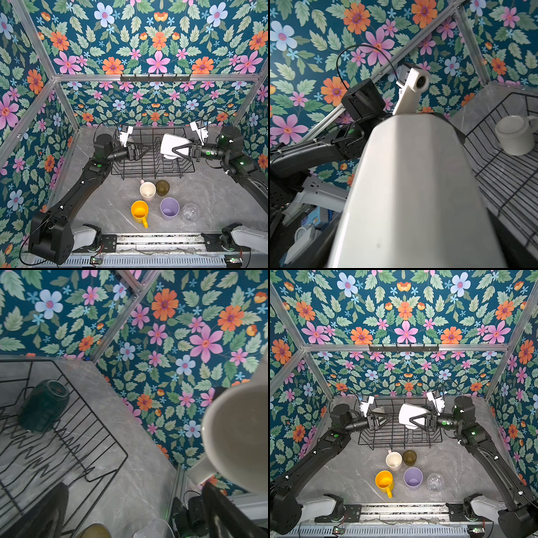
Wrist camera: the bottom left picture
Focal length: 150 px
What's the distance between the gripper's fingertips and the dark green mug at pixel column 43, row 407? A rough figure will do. ~309 mm.
